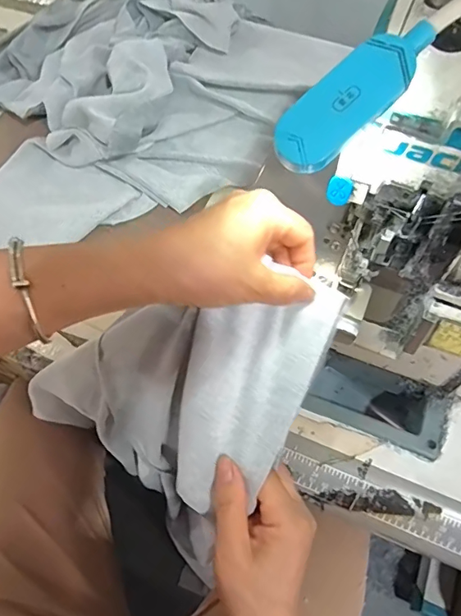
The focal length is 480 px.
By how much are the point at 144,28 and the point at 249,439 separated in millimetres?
536

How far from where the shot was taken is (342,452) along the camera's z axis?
1.248 ft

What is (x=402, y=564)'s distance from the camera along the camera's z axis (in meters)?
1.019

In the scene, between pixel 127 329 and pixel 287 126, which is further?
pixel 127 329

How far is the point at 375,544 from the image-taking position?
102.5cm

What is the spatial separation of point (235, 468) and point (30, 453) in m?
0.315

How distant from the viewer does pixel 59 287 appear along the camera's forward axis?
256 millimetres

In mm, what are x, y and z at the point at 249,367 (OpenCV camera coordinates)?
(13, 41, 326)

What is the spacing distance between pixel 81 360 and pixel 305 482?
20.8 centimetres

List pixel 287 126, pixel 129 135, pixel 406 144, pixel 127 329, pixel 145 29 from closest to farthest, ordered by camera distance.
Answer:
pixel 287 126 < pixel 406 144 < pixel 127 329 < pixel 129 135 < pixel 145 29

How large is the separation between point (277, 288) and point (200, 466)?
0.460 feet

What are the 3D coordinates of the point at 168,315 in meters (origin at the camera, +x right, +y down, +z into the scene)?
(-0.044, 0.006, 0.338)

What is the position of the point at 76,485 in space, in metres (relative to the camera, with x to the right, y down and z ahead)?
(-0.174, 0.200, 0.536)

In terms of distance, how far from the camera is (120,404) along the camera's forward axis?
399 mm

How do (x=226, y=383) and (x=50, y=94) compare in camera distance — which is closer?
(x=226, y=383)

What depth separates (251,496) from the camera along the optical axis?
1.035 feet

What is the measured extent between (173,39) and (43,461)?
1.729 feet

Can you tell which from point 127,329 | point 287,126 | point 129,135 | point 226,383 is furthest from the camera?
point 129,135

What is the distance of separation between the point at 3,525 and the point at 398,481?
15.83 inches

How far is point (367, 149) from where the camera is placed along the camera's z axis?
27.1 centimetres

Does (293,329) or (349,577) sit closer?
(293,329)

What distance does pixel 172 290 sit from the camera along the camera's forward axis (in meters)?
0.265

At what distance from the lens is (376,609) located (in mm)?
980
